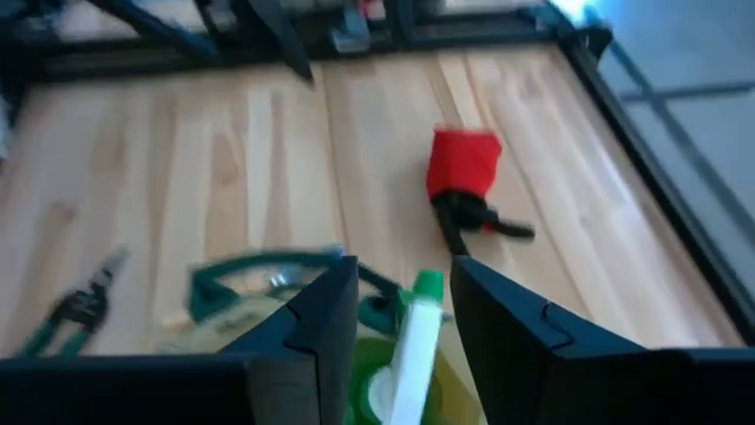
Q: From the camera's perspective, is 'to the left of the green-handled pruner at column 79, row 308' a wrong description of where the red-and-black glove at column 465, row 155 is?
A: yes
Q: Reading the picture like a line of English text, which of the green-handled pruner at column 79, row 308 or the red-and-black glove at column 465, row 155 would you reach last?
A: the red-and-black glove
